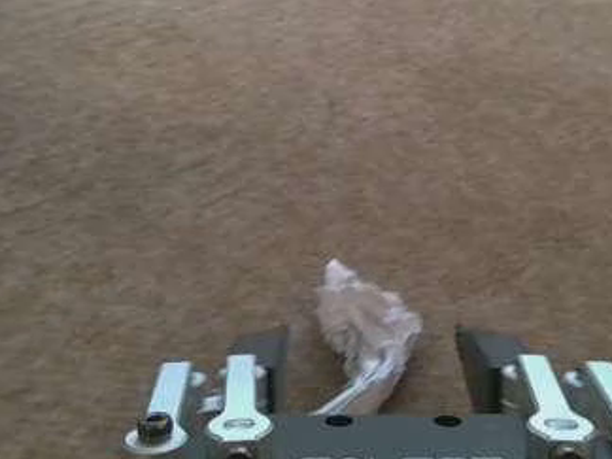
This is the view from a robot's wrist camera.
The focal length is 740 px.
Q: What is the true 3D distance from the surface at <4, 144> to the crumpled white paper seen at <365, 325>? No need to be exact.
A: 163 mm
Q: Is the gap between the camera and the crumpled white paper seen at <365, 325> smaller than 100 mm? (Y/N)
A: N
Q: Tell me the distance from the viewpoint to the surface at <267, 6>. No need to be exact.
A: 395 mm
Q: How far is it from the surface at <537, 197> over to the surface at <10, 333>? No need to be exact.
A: 202 mm
